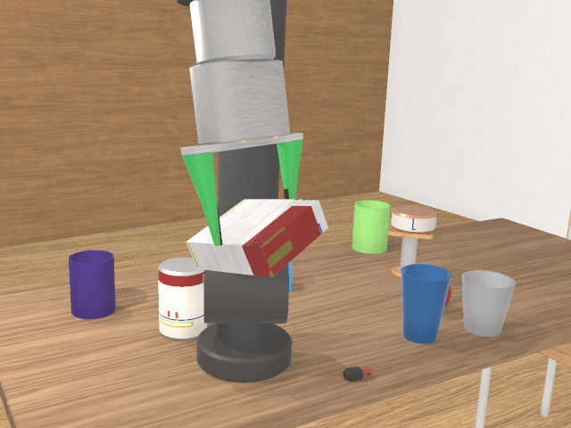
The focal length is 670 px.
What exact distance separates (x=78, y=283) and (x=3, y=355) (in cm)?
16.0

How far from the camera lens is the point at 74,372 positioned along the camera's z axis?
2.980 ft

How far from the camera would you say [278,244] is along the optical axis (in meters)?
0.489

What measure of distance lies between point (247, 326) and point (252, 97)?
1.546ft

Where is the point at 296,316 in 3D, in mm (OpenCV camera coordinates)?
(19, 171, 1110)

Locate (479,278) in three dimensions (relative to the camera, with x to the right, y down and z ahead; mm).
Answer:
(321, 107, 1106)

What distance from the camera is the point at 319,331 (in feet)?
3.478

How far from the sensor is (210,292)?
0.876 metres

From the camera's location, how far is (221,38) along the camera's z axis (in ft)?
1.585

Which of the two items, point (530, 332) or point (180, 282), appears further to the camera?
point (530, 332)

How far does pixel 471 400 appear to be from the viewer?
2486 mm

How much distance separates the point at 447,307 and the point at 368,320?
163 millimetres

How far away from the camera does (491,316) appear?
1048 mm

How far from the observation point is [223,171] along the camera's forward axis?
2.756 feet

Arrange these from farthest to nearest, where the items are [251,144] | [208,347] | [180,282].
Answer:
[180,282]
[208,347]
[251,144]

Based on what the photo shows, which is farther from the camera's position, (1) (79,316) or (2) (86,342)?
(1) (79,316)

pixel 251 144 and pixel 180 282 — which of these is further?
pixel 180 282

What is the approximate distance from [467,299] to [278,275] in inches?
13.76

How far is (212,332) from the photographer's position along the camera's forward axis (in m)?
0.964

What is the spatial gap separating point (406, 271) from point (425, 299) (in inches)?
2.51

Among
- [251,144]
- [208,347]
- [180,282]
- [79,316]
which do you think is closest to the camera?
[251,144]

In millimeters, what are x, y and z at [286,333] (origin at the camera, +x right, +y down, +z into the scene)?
(2, 174, 967)

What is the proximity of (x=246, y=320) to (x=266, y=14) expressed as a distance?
50.1 cm
